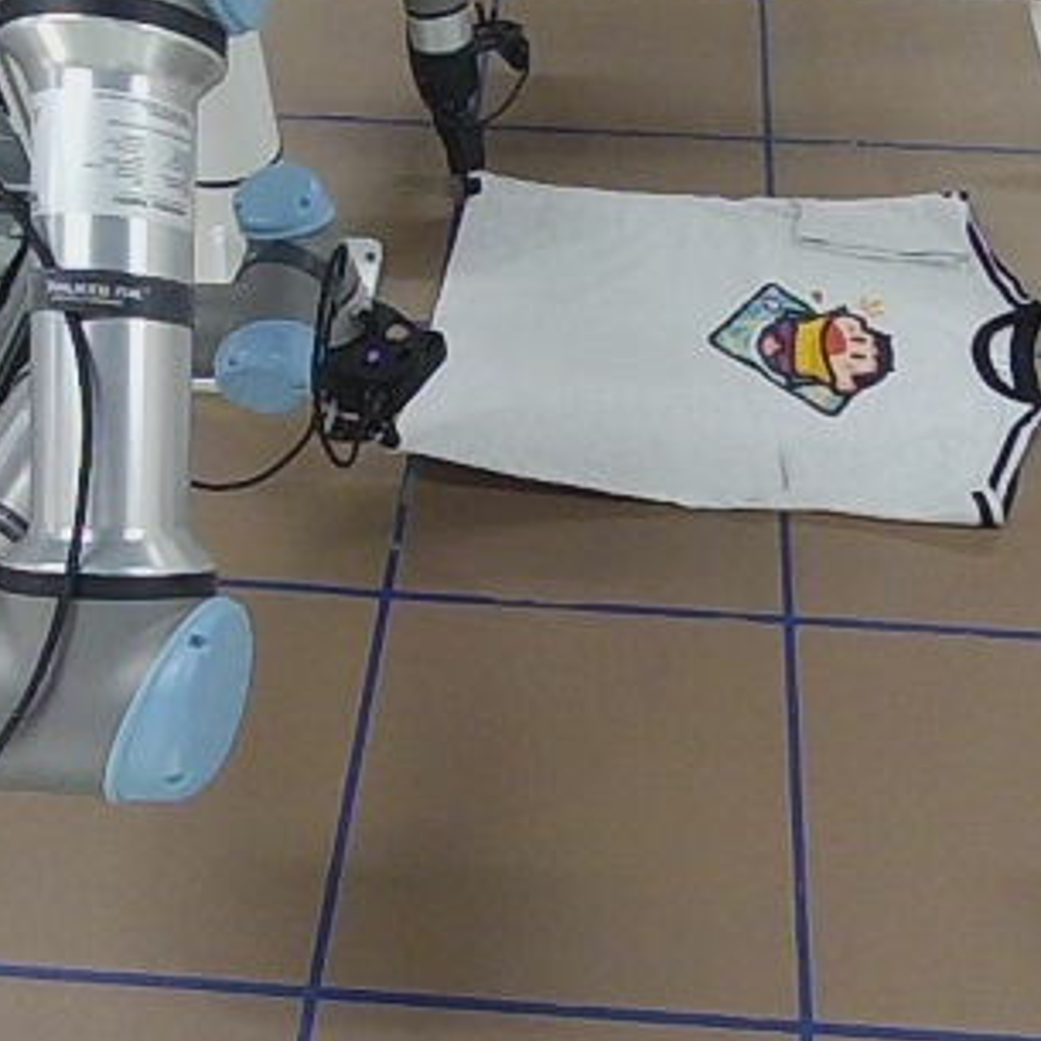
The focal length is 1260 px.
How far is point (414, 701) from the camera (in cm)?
118.5
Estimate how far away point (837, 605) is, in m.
1.25
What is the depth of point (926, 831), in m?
1.10
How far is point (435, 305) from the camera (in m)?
1.50
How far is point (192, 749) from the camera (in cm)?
68.0
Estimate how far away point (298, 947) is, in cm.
104.3
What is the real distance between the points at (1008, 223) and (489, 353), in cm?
69.8
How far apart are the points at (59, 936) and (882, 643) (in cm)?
79.0
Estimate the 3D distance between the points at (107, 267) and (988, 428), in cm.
101.1
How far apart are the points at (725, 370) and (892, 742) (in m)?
0.50
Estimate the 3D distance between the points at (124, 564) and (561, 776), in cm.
55.1
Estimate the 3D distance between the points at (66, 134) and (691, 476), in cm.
80.7
